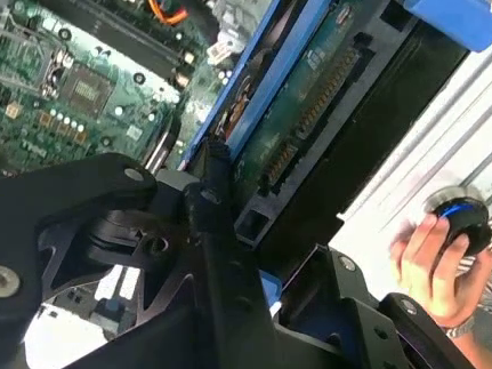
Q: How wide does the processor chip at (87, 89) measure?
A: About 4.1 cm
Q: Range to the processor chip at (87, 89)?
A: About 42.8 cm
